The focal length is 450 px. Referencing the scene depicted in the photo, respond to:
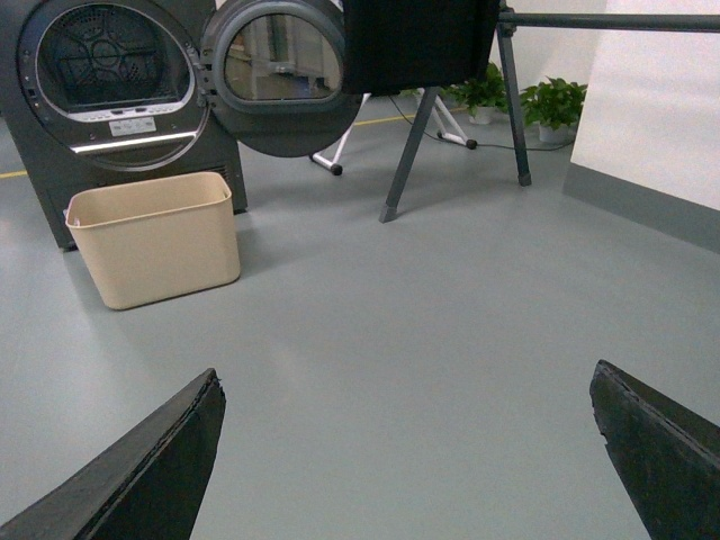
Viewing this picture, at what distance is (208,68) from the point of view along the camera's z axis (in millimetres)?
1209

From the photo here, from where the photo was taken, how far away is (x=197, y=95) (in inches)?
49.55

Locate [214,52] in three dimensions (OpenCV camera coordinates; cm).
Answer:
(-39.0, -59.7, 118.8)

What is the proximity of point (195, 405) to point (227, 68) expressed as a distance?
1364mm

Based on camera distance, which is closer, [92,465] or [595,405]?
[92,465]

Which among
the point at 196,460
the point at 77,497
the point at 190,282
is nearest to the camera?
the point at 77,497

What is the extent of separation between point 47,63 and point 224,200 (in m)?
0.601

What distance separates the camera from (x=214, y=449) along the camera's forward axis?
0.093m

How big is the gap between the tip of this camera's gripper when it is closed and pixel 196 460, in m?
0.044

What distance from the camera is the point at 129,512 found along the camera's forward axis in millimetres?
66

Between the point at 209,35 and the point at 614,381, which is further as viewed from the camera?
the point at 209,35

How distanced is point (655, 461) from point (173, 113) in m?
1.398

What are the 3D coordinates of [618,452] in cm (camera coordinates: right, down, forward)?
(5.1, 3.5, 8.8)

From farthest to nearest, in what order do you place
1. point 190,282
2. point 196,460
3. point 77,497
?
point 190,282 → point 196,460 → point 77,497

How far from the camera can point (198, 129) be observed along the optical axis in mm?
1299

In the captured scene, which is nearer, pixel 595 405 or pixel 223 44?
pixel 595 405

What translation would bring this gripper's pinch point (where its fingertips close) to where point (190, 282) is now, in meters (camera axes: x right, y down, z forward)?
(-0.444, -0.004, 1.049)

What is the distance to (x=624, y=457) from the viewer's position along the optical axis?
0.088 m

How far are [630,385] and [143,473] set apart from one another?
90 mm

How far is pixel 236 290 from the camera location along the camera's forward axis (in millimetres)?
1175

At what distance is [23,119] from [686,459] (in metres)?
1.446

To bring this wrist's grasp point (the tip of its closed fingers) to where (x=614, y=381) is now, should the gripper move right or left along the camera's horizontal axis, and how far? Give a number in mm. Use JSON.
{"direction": "right", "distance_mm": 44}

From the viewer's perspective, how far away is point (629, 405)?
0.085m

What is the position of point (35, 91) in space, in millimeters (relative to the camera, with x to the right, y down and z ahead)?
(-811, -460, 1108)

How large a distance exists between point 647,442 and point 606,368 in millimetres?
16

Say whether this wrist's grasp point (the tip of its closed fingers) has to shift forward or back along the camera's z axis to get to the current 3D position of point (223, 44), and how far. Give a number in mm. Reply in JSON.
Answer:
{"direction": "forward", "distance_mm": 1085}

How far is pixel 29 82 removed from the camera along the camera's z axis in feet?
3.596
